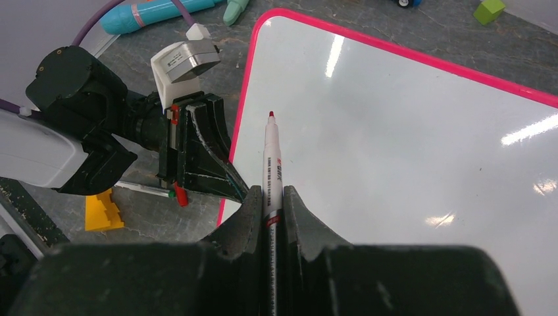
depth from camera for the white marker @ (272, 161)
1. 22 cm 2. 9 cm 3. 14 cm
3.

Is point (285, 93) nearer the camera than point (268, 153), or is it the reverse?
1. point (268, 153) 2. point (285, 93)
1.

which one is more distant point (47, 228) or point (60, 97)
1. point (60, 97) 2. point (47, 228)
2.

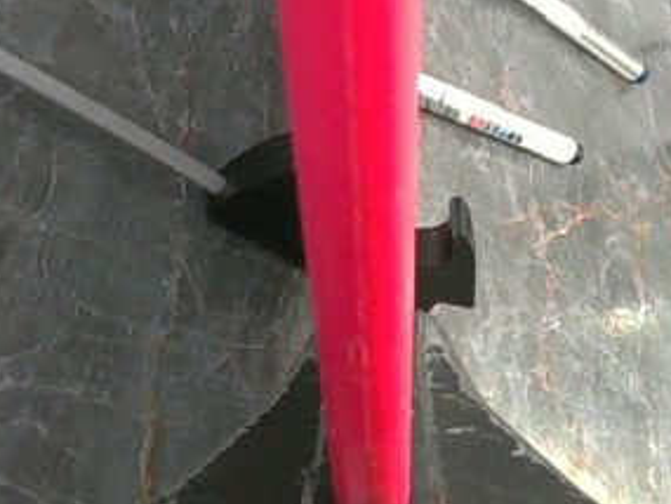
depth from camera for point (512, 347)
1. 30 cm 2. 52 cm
1.

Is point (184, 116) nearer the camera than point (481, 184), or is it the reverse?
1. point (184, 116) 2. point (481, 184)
1.

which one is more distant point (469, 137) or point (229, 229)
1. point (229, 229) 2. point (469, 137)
2.

